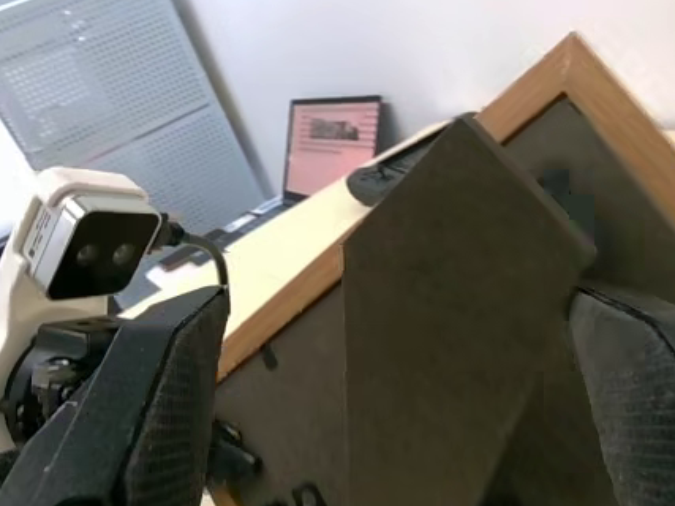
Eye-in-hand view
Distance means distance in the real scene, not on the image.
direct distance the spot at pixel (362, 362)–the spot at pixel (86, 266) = 142 mm
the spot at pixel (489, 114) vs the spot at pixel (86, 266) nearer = the spot at pixel (489, 114)
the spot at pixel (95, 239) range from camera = 241 mm
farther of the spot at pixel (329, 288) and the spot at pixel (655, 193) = the spot at pixel (329, 288)
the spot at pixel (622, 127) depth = 139 mm
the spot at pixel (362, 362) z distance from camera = 155 mm
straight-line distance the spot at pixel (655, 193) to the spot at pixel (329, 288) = 92 mm
